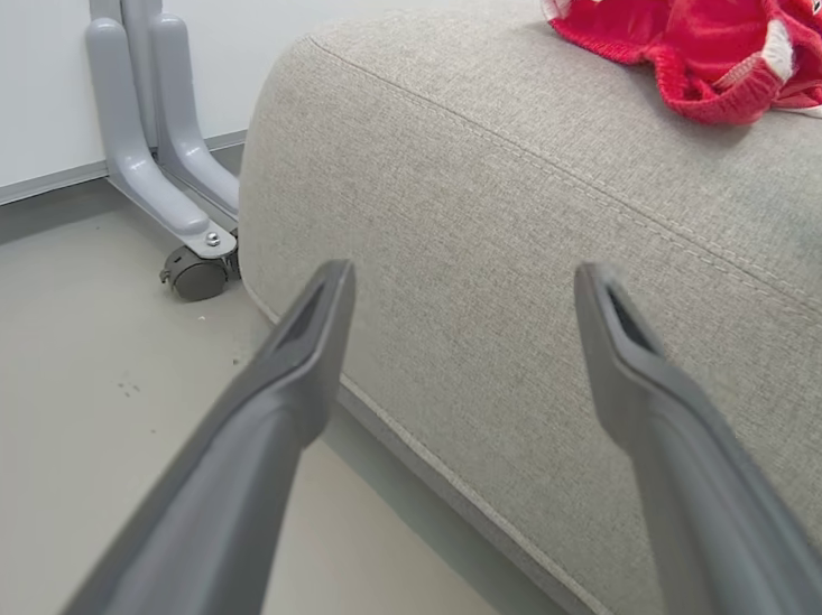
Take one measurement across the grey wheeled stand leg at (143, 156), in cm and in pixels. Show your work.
Actual size: about 27.9 cm
Edge pixels: (87, 51), (216, 294)
Size in the image = sqrt((216 - 87)^2 + (294 - 51)^2) = 275 px
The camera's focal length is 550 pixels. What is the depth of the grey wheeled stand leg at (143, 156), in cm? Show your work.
Depth = focal length * actual size / size in the image = 550 * 27.9 / 275 = 55.8 cm
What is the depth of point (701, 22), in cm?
28.7
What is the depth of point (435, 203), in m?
0.29
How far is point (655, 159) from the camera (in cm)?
26.9
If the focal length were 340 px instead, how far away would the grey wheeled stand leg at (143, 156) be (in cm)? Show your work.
Depth = focal length * actual size / size in the image = 340 * 27.9 / 275 = 34.5 cm
